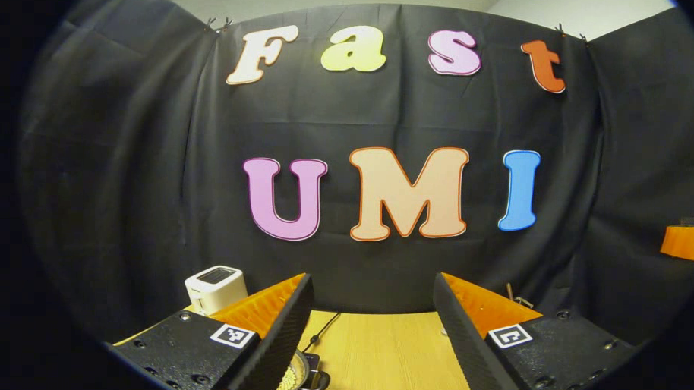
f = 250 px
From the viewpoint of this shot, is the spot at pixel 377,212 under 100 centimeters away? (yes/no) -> Yes.
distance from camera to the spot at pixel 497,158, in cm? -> In camera coordinates, the spot at pixel 497,158 has a depth of 63.8 centimeters.
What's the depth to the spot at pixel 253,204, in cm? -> From where the picture was taken, the spot at pixel 253,204 is about 72.6 centimeters away.
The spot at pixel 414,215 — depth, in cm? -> From the lens, the spot at pixel 414,215 is about 66.5 centimeters away.
